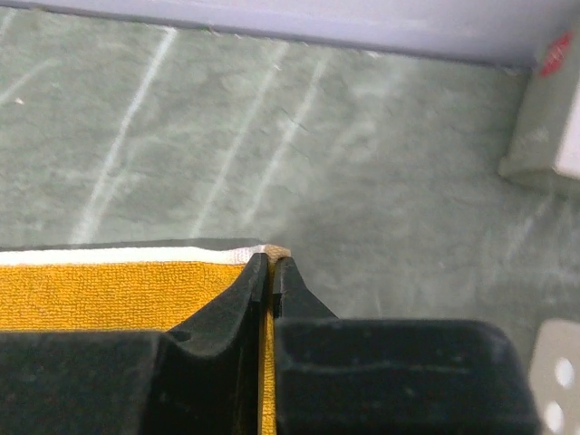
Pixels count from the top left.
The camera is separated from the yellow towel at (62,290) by 6.3 inches.
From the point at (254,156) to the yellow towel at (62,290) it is 3.8 inches.
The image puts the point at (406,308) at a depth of 6.0 inches.
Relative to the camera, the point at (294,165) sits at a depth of 6.1 inches.
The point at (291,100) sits 6.1 inches from the camera.
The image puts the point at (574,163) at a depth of 4.6 inches.
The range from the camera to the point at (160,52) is 6.2 inches.
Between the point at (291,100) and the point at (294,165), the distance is 1.0 inches.
